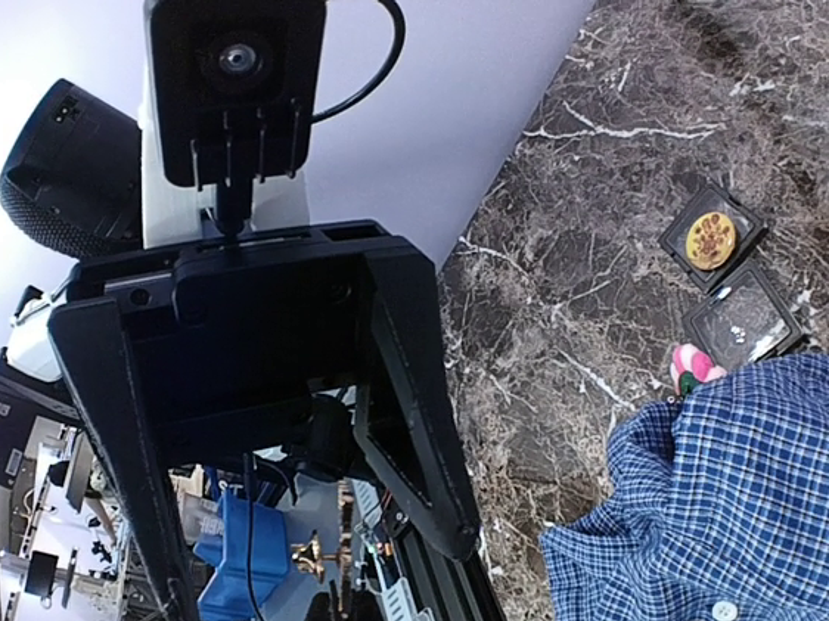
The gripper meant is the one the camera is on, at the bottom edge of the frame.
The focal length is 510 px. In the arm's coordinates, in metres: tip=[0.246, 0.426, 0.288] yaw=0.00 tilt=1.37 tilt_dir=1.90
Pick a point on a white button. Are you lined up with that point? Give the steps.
White button: pixel (726, 618)
Where the gripper would land if lowered straight down: (704, 618)
Offset right in the picture ≈ 0.010 m
Offset up in the picture ≈ -0.004 m
Picture right, in the arm's axes = (cos(yaw), sin(yaw)) = (cos(0.00), sin(0.00)) = (1.000, 0.000)
Picture up, in the arm's axes = (-sin(yaw), cos(yaw)) = (0.000, 1.000)
Move = offset right * picture right + offset up * picture up = 0.010 * (1.000, 0.000) + (-0.004) * (0.000, 1.000) = (0.010, -0.004) m
Target = tip + move = (0.246, 0.426) + (0.010, -0.004) = (0.256, 0.422) m
Distance to move = sqrt(0.010^2 + (-0.004)^2) = 0.011 m
Lined up (within 0.02 m)? 0.011 < 0.02, so yes
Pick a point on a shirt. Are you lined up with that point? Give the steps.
Shirt: pixel (689, 586)
Where the gripper would land if lowered straight down: (704, 618)
Offset right in the picture ≈ 0.012 m (measured in the arm's xy plane; from this camera angle, the point appears left of the landing spot)
Offset up in the picture ≈ 0.011 m
Picture right, in the arm's axes = (cos(yaw), sin(yaw)) = (cos(0.00), sin(0.00)) = (1.000, 0.000)
Picture up, in the arm's axes = (-sin(yaw), cos(yaw)) = (0.000, 1.000)
Move = offset right * picture right + offset up * picture up = 0.012 * (1.000, 0.000) + 0.011 * (0.000, 1.000) = (0.012, 0.011) m
Target = tip + move = (0.246, 0.426) + (0.012, 0.011) = (0.258, 0.437) m
Distance to move = sqrt(0.012^2 + 0.011^2) = 0.016 m
Lined up (within 0.02 m)? 0.016 < 0.02, so yes
